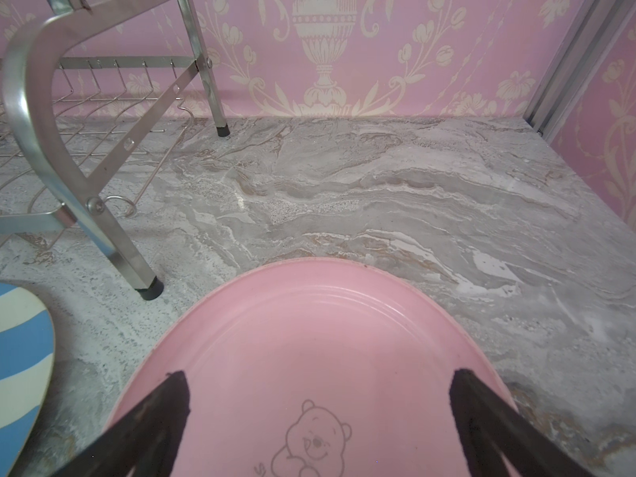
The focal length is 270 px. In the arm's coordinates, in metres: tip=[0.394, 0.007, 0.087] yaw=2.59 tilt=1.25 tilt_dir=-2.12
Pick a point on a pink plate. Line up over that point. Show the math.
Pink plate: at (317, 353)
Going straight down, the gripper lands at: (318, 434)
Gap right in the image: about 0.000 m
Gap up in the image: about 0.041 m
Image right, in the arm's axes = (cos(yaw), sin(yaw)) = (cos(2.59), sin(2.59)) = (-0.852, 0.524)
Image up, in the arm's axes = (-sin(yaw), cos(yaw)) = (-0.524, -0.852)
Move = gap right * image right + gap up * image up = 0.000 * (-0.852, 0.524) + 0.041 * (-0.524, -0.852) = (-0.021, -0.035) m
New position = tip + move = (0.394, 0.007) + (-0.021, -0.035) = (0.373, -0.028) m
Length of the move = sqrt((-0.021)^2 + (-0.035)^2) = 0.041 m
Lined up before moving (within 0.02 m)? 0.041 >= 0.02, so no
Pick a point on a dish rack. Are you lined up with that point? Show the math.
Dish rack: at (15, 125)
Going straight down, the gripper lands at: (318, 434)
Gap right in the image: about -0.135 m
Gap up in the image: about 0.087 m
Image right, in the arm's axes = (cos(yaw), sin(yaw)) = (cos(2.59), sin(2.59)) = (-0.852, 0.524)
Image up, in the arm's axes = (-sin(yaw), cos(yaw)) = (-0.524, -0.852)
Move = gap right * image right + gap up * image up = -0.135 * (-0.852, 0.524) + 0.087 * (-0.524, -0.852) = (0.069, -0.145) m
New position = tip + move = (0.394, 0.007) + (0.069, -0.145) = (0.463, -0.138) m
Length of the move = sqrt(0.069^2 + (-0.145)^2) = 0.161 m
Lined up (within 0.02 m)? 0.161 >= 0.02, so no
